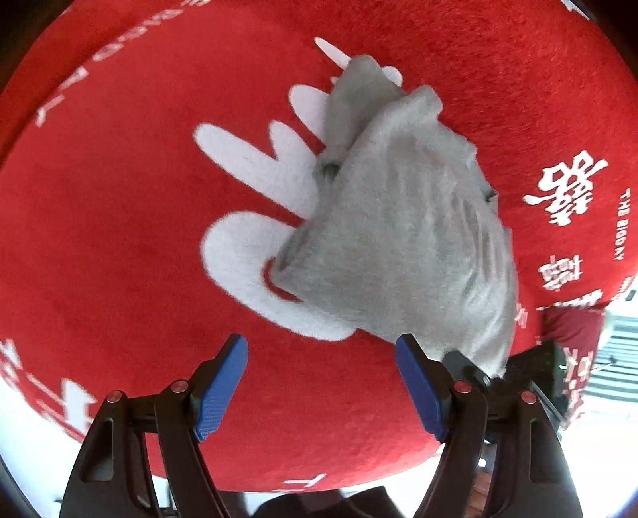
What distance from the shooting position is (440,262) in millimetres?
210

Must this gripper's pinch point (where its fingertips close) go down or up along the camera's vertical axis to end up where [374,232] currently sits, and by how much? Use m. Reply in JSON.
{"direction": "up", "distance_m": 0.061}

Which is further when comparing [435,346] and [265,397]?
[435,346]

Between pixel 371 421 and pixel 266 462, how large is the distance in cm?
10.3

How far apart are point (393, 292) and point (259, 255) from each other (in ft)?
0.326

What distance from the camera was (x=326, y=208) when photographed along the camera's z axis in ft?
0.464

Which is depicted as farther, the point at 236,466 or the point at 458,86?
the point at 458,86

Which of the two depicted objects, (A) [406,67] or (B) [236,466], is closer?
(B) [236,466]

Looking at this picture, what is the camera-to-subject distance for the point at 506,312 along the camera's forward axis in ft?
1.016

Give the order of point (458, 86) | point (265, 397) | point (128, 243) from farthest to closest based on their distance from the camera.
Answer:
point (458, 86), point (265, 397), point (128, 243)

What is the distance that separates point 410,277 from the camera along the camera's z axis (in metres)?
0.188

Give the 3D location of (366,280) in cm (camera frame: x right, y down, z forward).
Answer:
(3.0, 0.6, 16.2)

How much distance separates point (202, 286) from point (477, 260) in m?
0.273

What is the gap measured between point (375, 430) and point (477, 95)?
15.87 inches

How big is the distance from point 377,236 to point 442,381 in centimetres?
11.1

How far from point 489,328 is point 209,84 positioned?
414 mm

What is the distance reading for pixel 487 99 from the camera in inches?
7.84

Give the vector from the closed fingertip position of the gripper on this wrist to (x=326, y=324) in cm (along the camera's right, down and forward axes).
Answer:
(0.4, 0.3, 3.9)

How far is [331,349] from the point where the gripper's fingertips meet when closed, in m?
0.047

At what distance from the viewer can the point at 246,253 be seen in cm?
14.2

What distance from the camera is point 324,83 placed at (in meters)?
0.185

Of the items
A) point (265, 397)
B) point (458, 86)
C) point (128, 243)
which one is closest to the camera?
point (128, 243)

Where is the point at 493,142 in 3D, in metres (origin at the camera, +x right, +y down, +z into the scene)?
(0.249, -0.186, 0.255)

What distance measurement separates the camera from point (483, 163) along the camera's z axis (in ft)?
0.975

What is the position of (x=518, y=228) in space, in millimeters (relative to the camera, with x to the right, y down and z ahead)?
(412, -89, 385)

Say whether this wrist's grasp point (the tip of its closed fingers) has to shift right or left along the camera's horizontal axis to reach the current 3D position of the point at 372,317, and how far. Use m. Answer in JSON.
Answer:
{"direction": "right", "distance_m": 0.036}

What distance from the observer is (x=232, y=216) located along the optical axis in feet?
0.453
